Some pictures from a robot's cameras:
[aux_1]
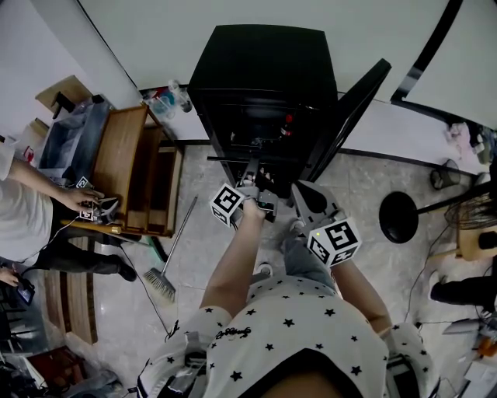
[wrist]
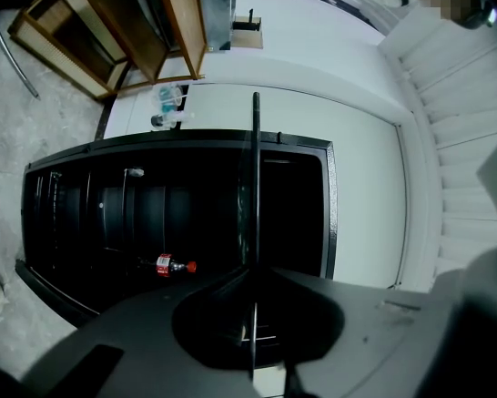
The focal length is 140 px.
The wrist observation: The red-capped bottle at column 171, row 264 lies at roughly 304 mm from the camera.
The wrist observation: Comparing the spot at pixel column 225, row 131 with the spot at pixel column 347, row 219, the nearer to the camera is the spot at pixel column 225, row 131.
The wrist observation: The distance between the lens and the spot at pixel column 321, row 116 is 893 mm.
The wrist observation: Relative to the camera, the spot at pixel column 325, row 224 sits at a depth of 225 mm.
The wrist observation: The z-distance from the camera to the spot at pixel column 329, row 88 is 808 mm.
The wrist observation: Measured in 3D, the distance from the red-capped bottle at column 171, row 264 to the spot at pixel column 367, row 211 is 1283 mm.
